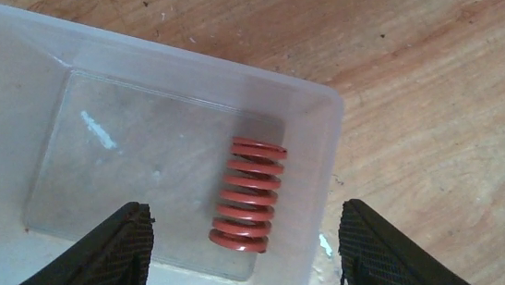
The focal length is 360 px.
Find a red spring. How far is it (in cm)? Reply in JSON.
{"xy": [243, 229], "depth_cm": 16.6}
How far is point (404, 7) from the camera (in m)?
0.22
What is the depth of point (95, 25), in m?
0.21
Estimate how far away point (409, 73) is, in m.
0.21
